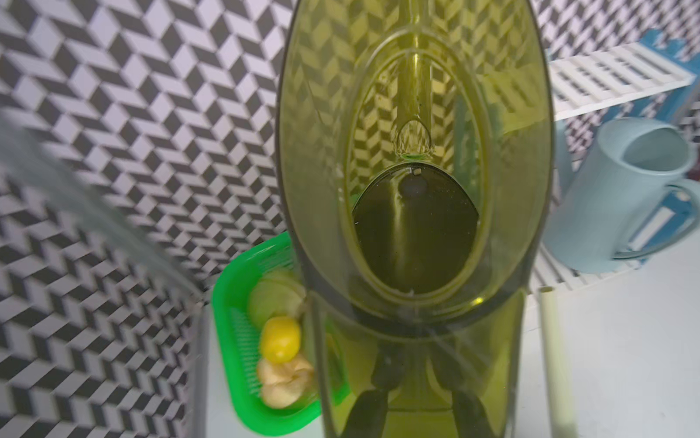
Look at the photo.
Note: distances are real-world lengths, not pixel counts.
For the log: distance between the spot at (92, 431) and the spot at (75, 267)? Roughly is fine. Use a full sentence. A straight line from the spot at (92, 431) to the spot at (75, 267) would be 0.17 m long.
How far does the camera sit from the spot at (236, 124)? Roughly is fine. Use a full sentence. Looking through the camera, the spot at (236, 124) is about 0.43 m away.
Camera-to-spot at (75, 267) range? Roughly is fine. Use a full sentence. The z-distance from the camera to the spot at (75, 267) is 0.39 m.
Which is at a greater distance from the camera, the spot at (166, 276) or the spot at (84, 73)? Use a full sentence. For the spot at (166, 276) versus the spot at (84, 73), the deeper object is the spot at (166, 276).
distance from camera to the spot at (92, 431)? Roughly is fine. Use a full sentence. The spot at (92, 431) lies at roughly 0.36 m from the camera.
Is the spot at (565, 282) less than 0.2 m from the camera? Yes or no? no
